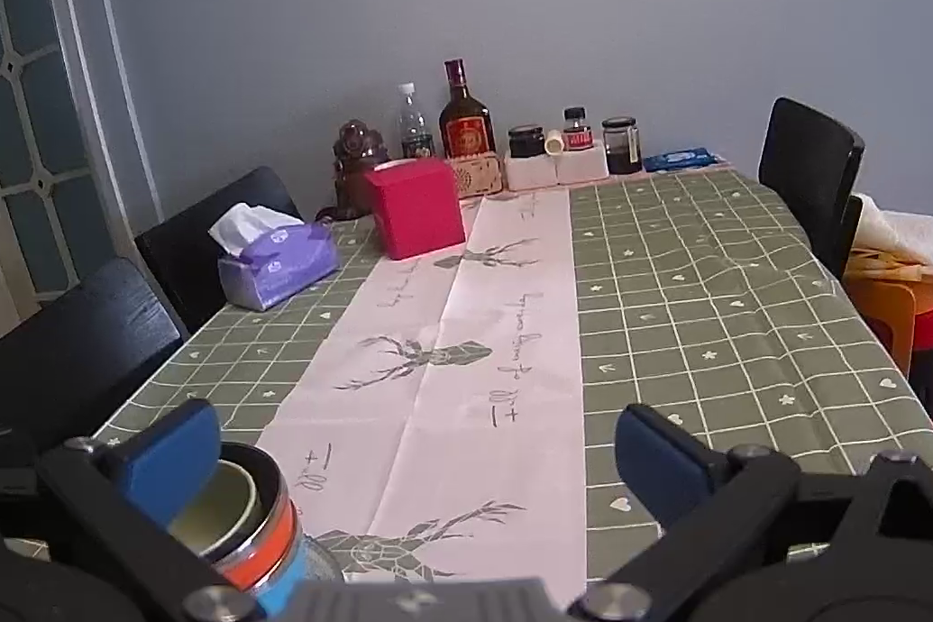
1. In standard image coordinates, is the x value of the purple tissue pack less than half the image width?
Yes
2. If a printed copy of the photo were rotated by 180 degrees twice, where would the purple tissue pack be, right or left?
Left
